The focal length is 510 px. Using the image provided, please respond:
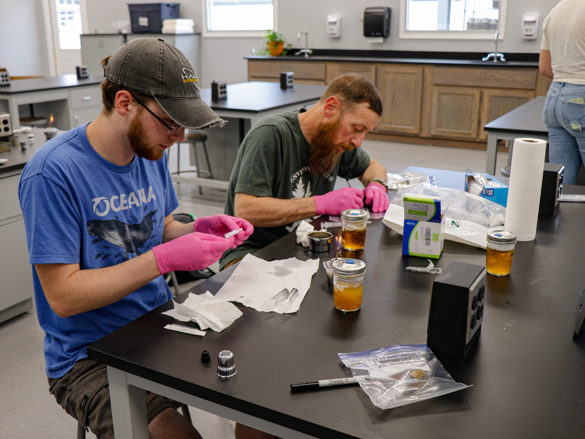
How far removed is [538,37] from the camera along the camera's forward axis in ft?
19.0

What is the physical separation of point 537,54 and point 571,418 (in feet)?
19.7

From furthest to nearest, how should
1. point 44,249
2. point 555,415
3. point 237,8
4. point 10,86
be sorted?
point 237,8 > point 10,86 > point 44,249 > point 555,415

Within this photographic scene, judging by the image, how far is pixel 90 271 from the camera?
1.12 m

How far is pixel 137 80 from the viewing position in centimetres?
113

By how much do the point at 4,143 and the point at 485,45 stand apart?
5421 millimetres

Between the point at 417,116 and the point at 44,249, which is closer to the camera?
the point at 44,249

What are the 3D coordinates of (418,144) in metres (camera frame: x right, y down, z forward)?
(1.55, -0.92, 6.31)

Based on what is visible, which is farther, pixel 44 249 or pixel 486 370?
pixel 44 249

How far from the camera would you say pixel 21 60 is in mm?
9067

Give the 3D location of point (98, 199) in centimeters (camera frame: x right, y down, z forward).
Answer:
(-45, -5, 119)

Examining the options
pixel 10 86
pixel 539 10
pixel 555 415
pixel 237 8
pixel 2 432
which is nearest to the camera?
pixel 555 415

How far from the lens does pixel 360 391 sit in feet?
2.67

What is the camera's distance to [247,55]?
791cm

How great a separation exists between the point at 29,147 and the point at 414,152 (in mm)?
4269

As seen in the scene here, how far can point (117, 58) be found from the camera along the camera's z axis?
1147 millimetres

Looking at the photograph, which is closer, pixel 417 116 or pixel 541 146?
pixel 541 146

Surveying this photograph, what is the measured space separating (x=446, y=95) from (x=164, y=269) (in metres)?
5.38

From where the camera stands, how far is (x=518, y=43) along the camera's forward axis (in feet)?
19.5

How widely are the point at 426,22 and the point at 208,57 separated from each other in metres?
3.57

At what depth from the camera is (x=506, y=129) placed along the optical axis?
2706mm

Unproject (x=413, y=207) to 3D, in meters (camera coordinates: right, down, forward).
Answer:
(0.31, -0.03, 1.30)

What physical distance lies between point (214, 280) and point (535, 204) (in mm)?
902
